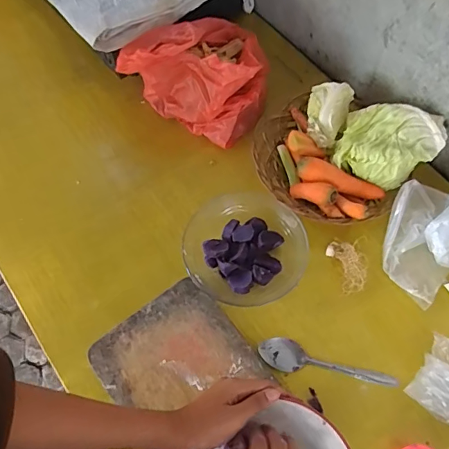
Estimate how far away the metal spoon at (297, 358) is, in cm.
54.6
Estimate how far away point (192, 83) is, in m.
0.62
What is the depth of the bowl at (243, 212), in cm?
59.7
